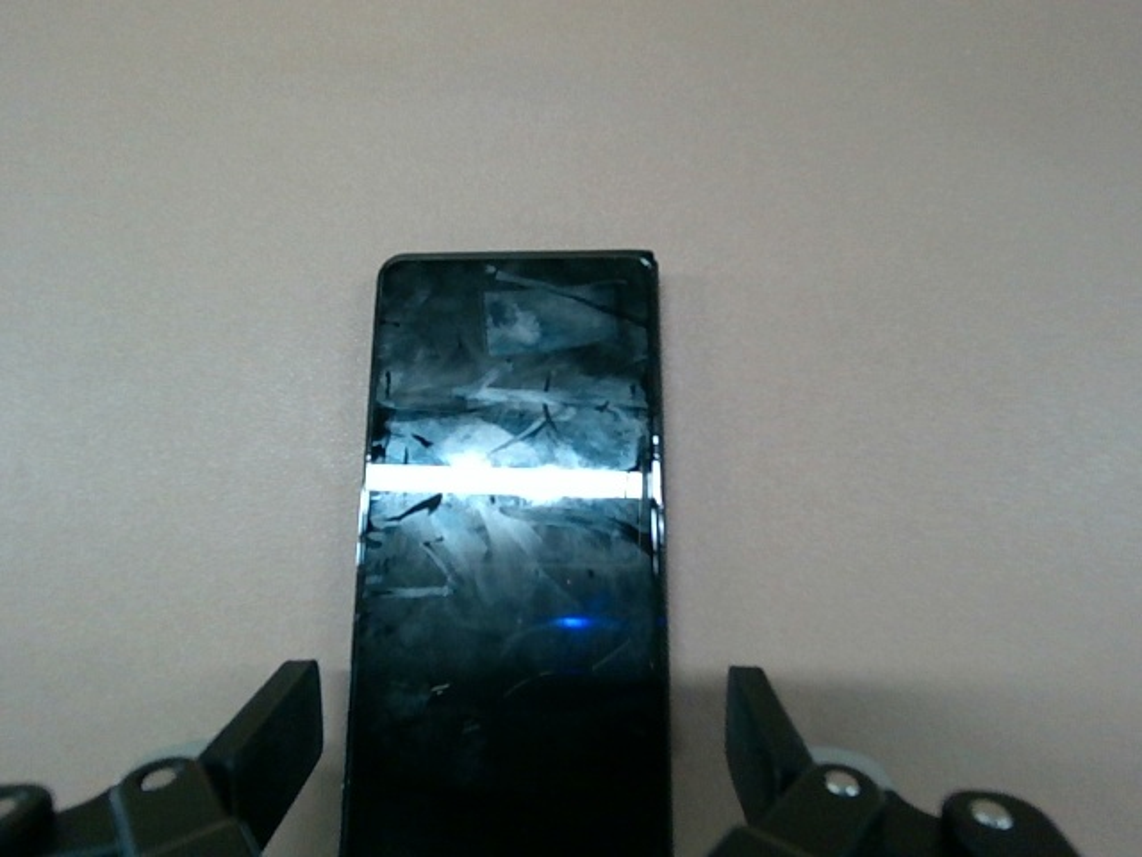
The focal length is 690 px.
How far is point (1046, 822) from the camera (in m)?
0.10
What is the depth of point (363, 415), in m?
0.18
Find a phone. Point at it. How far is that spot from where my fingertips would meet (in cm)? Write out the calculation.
Where the fingertips would meet: at (529, 682), depth ≈ 16.4 cm
Phone: at (509, 688), depth ≈ 15.1 cm
Forward = object depth - fingertip depth = 15.1 - 16.4 = -1.3 cm
Right of the fingertips ≈ -0.4 cm
Down from the fingertips ≈ -0.3 cm
Total distance = √(forward² + right² + down²) = √((-1.3)² + (-0.4)² + (-0.3)²) = 1.4 cm
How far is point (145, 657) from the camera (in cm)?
16.7
